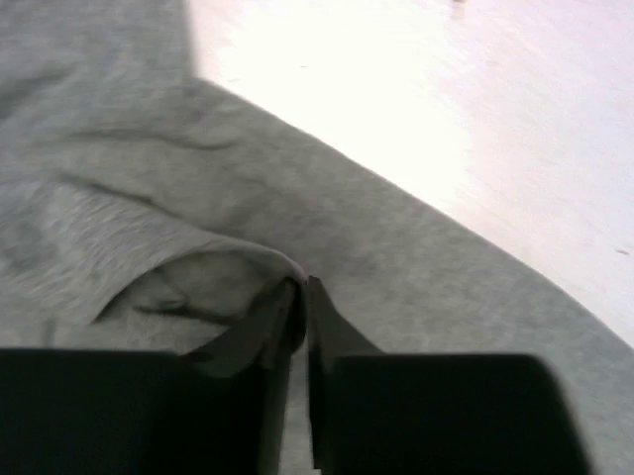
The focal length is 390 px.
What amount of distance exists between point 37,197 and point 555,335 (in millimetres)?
259

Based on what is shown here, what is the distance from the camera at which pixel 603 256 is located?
199 millimetres

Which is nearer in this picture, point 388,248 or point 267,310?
point 267,310

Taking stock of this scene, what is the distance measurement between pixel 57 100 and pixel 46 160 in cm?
2.7

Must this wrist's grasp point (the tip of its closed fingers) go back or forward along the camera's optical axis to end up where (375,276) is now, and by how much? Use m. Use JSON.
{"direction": "forward", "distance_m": 0.042}

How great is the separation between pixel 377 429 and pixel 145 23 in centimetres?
19.3

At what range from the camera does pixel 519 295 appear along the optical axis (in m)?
0.198

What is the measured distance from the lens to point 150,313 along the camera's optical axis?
169 mm

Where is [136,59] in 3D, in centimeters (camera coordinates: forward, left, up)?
(16.7, 7.9, 8.0)

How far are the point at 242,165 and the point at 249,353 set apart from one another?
0.121 meters

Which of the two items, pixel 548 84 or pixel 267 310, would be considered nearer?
pixel 267 310

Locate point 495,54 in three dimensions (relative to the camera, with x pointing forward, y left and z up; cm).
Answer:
(18.0, -8.3, 8.8)

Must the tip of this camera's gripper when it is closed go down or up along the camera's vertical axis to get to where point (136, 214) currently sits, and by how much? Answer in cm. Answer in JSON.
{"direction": "up", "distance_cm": 2.9}

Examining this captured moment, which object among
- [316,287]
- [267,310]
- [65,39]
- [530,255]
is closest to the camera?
[267,310]

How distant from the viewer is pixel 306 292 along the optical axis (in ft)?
0.419

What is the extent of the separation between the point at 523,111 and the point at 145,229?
18.4cm

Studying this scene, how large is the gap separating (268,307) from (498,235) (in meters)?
0.136

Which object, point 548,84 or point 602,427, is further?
point 602,427

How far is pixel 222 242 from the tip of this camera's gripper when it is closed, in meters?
0.043

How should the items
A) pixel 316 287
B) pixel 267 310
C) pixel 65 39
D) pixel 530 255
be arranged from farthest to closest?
1. pixel 530 255
2. pixel 65 39
3. pixel 316 287
4. pixel 267 310

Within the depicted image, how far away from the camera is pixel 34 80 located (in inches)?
6.49

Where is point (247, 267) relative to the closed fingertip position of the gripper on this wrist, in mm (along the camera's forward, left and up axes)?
(21, 24, 6)

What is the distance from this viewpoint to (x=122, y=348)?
0.172m

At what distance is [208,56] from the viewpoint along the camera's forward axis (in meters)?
0.174

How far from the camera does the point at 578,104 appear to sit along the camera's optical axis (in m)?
0.185

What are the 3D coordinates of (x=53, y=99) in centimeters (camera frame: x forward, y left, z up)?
(16.6, 11.4, 6.2)

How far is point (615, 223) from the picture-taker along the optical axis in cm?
19.6
